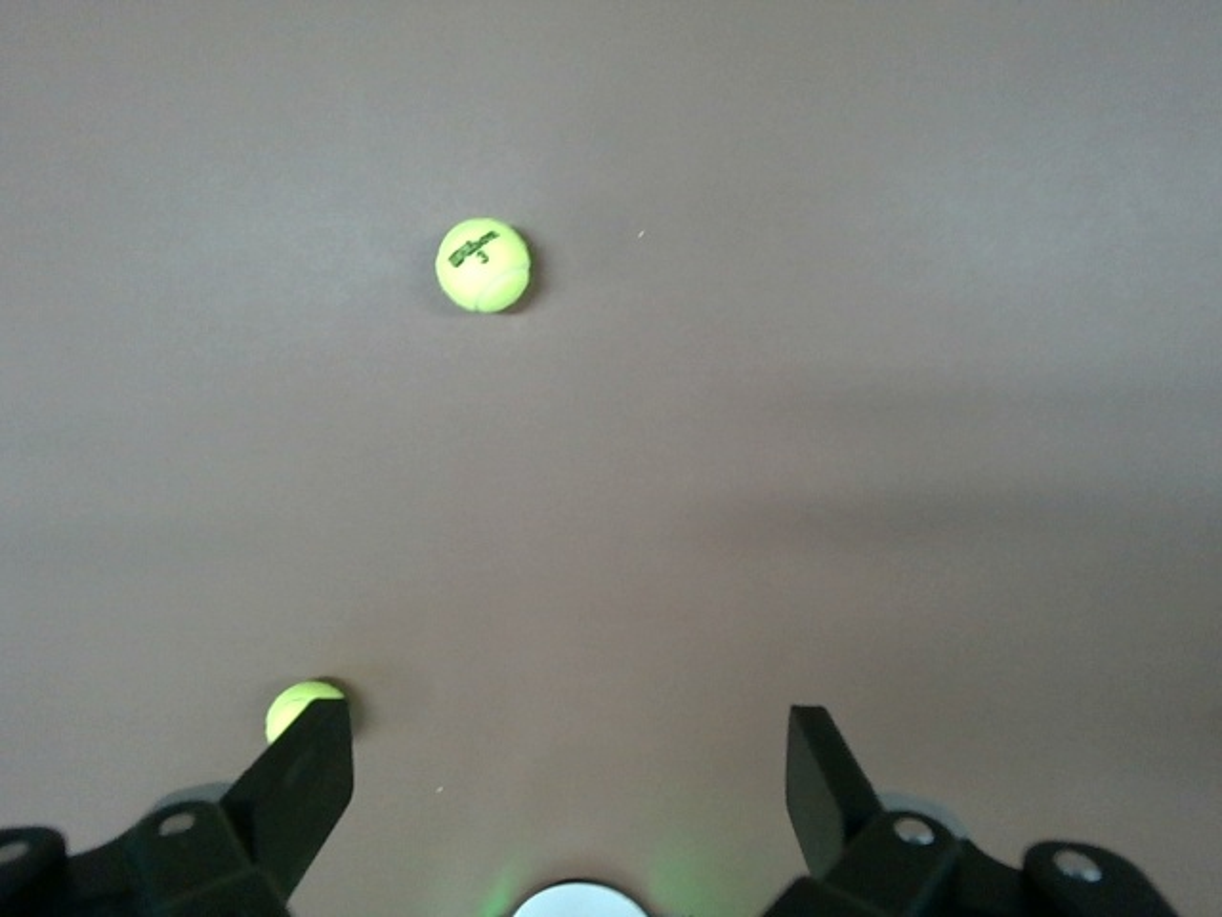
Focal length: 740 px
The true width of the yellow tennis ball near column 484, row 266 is seven centimetres.
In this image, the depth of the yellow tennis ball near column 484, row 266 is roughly fifty-three centimetres.
